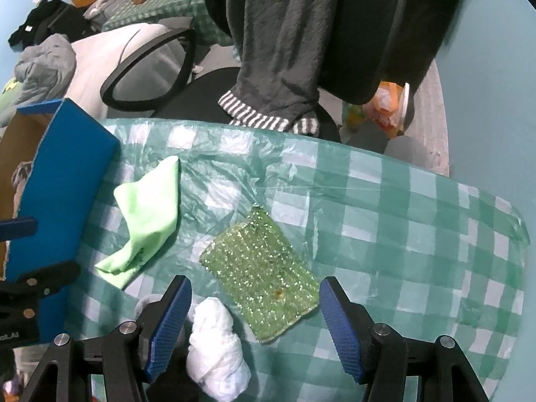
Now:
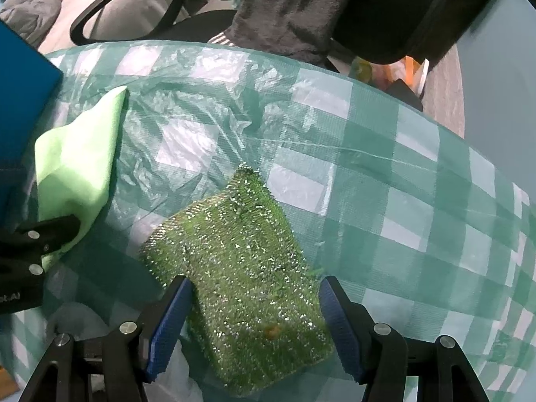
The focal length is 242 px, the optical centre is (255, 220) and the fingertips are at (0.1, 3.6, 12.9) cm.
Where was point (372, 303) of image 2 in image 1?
[343, 278]
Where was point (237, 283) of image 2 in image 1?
[258, 267]
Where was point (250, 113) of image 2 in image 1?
[258, 172]
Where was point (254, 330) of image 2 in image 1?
[270, 294]
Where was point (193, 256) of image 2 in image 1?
[232, 256]
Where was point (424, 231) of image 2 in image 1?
[373, 229]
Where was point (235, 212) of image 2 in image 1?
[253, 230]
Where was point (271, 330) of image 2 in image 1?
[280, 294]
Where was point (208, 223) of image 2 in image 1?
[239, 237]
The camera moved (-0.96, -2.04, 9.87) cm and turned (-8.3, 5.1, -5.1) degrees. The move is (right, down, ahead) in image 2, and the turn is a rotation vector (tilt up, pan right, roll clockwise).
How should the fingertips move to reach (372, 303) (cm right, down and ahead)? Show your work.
Same point in image 1: (343, 278)
Lens distortion: too large to triangulate
Depth: about 11.8 cm
Right of the camera: about 6.6 cm
Down from the camera: about 4.7 cm
From the fingertips = (right, down, depth) - fingertips = (6.6, 4.7, 11.8) - (0.1, 3.6, 12.9) = (6.5, 1.1, -1.1) cm
Would the fingertips close on that exact spot? no
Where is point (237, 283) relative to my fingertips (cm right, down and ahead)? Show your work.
Same point in image 1: (258, 267)
Lens distortion: small
Without the rotation = (258, 267) rotated by (8.3, -5.1, 5.1) degrees = (234, 231)
Disparity in y = 231 - 283 = -52 px
Pixels from centre = 231 - 220 = 11 px
Depth = (focal length * move down - pixels from centre * move ahead) / disparity = (242 * (-2.04) - 11 * 9.87) / (-52) = (-493.68 - 108.57) / (-52) = -602.25 / (-52) = 11.6 cm
Right of the camera = (x - centre x) * depth / focal length = (237 - 255) * 11.6 / 242 = -0.9 cm
Down from the camera = (y - centre y) * depth / focal length = (283 - 220) * 11.6 / 242 = 3.0 cm
From the fingertips = (right, down, depth) - fingertips = (-0.9, 3.0, 11.6) - (0.1, 3.6, 12.9) = (-1.0, -0.6, -1.3) cm
Would the fingertips close on that exact spot? yes
